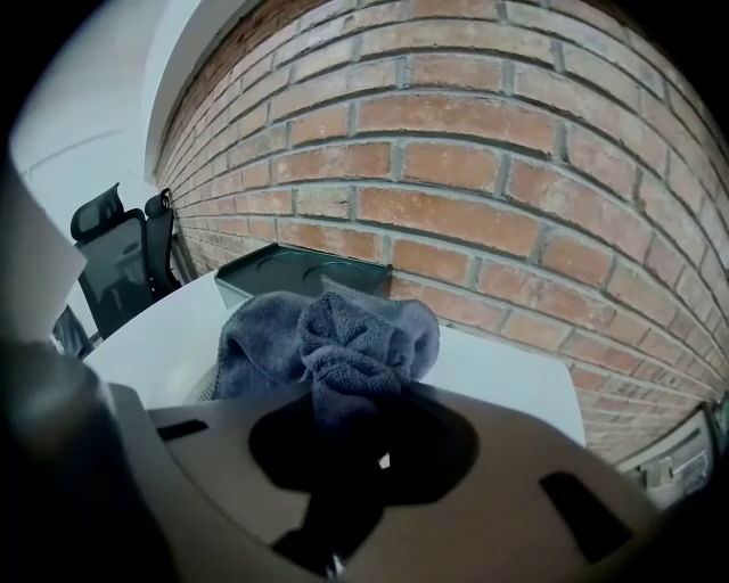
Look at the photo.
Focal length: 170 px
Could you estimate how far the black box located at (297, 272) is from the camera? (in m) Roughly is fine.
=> 0.24 metres.
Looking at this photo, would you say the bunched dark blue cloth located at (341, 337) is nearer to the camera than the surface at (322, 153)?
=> Yes.
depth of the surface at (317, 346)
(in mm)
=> 84 millimetres.
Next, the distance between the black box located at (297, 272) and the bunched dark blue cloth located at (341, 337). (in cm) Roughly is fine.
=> 19 centimetres.
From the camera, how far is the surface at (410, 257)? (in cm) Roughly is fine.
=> 23 centimetres.
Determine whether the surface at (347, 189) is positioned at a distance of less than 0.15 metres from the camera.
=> No.
